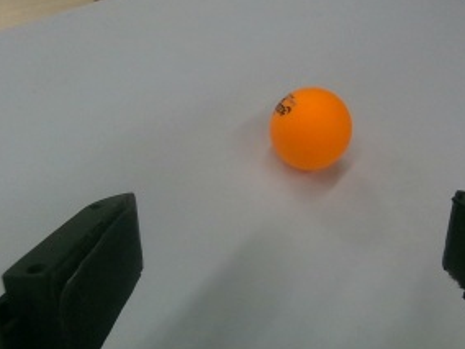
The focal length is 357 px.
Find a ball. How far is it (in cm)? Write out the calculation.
Location: (310, 128)
Endpoints: (311, 87), (311, 171)
Size in pixels = 171 - 87 = 84 px
Physical size: about 3.9 cm
Depth = focal length * physical size / size in pixels = 357 * 3.9 / 84 = 16.6 cm
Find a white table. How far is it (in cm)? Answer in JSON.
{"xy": [115, 113], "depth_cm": 19.6}
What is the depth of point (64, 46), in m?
0.225
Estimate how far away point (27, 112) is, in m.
0.190
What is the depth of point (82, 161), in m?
0.175
